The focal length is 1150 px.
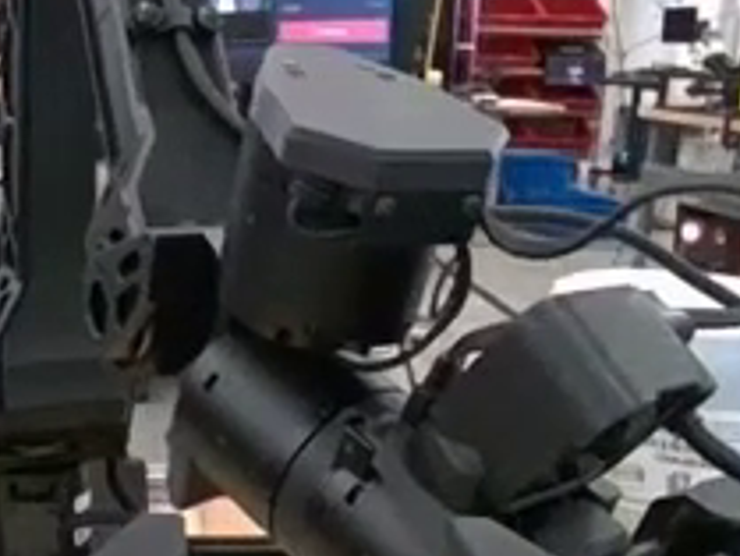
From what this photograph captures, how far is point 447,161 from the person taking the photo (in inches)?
11.39

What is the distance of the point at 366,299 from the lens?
303 mm

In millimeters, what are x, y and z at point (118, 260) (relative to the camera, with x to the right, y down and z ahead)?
(-81, -6, 359)

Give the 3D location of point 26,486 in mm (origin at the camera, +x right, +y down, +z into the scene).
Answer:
(-178, 108, 569)

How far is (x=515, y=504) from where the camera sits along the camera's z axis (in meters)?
0.287

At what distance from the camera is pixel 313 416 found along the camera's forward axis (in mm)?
312

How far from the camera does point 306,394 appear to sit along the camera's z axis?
31.5cm

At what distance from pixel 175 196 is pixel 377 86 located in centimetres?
9.2

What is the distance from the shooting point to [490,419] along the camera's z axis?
0.942 ft

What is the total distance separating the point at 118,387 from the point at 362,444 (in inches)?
11.10

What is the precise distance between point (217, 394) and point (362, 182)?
82 millimetres

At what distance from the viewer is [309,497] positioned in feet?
0.991

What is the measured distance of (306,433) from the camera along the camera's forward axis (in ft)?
1.013

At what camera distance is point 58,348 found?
0.538 metres

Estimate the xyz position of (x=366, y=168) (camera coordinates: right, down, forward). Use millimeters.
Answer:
(-2, -26, 281)
